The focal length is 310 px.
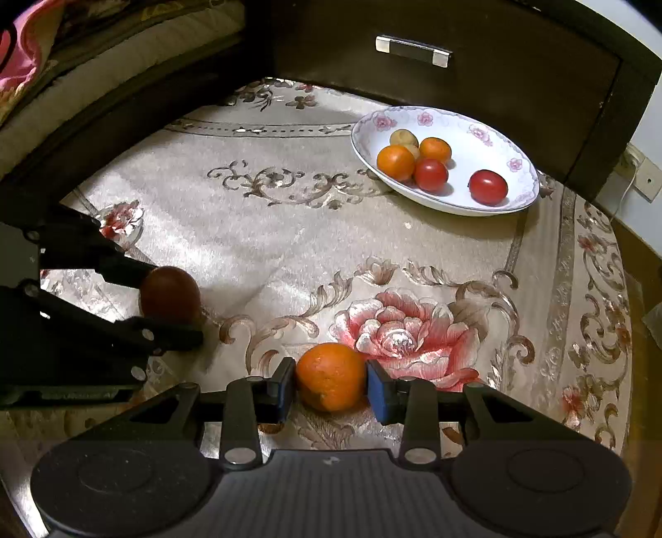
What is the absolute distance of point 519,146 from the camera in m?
0.284

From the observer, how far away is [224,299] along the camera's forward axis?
7.48 inches

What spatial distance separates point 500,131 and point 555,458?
36.1 cm

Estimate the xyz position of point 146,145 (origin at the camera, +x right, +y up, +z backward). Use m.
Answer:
(-0.229, 0.179, -0.295)

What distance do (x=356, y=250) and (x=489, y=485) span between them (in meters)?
0.183

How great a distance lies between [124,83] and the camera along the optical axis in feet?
0.809

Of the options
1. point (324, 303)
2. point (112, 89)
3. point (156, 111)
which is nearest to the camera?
point (324, 303)

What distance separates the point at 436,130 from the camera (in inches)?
11.45

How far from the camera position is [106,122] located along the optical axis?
25.3 cm

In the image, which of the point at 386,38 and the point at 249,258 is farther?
the point at 386,38

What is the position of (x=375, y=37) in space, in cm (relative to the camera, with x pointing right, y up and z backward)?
(5.1, 30.8, -27.5)

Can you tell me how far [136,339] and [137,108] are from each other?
1.132 ft

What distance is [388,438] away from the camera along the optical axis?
0.144 meters

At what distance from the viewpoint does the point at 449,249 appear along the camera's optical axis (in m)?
0.216

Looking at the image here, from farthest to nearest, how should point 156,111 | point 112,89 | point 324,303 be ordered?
point 156,111
point 112,89
point 324,303

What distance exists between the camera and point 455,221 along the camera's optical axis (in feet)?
0.764

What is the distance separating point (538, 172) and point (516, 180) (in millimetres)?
72

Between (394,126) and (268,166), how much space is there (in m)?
0.138

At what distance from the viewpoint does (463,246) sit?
218mm

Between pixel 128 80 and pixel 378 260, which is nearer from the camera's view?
pixel 378 260

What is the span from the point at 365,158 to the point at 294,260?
0.342 ft

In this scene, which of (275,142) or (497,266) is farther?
(275,142)

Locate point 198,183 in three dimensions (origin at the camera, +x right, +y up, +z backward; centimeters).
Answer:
(-12.6, 10.2, -25.5)
